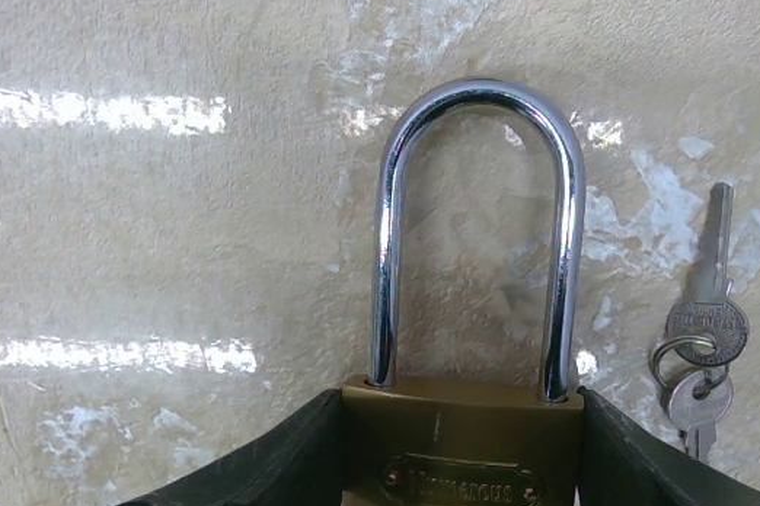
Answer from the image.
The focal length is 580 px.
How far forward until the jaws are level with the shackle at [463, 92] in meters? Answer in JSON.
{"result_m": 0.038}
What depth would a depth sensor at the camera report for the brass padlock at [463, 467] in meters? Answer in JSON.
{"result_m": 0.131}
